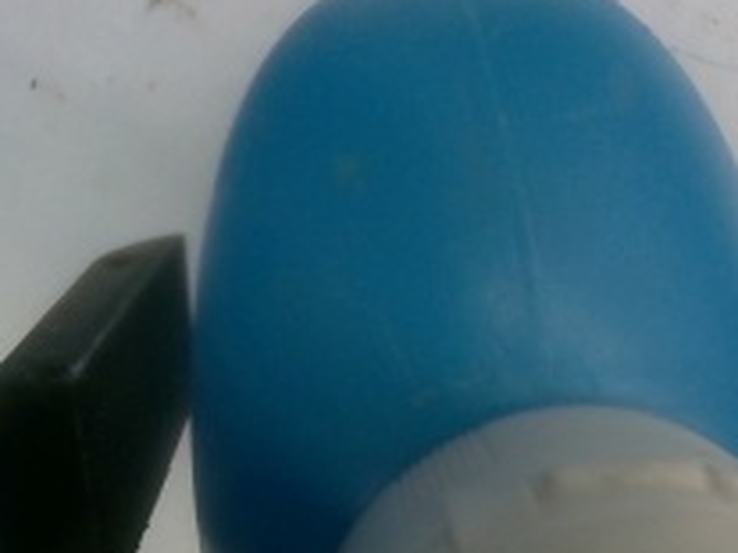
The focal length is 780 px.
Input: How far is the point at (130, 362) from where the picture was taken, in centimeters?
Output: 8.4
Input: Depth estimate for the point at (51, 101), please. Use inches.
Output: 8.2
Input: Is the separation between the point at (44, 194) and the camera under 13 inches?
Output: yes
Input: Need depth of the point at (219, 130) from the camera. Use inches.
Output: 8.4
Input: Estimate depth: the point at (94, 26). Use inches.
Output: 8.1
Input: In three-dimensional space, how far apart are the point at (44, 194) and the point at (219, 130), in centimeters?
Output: 5.2
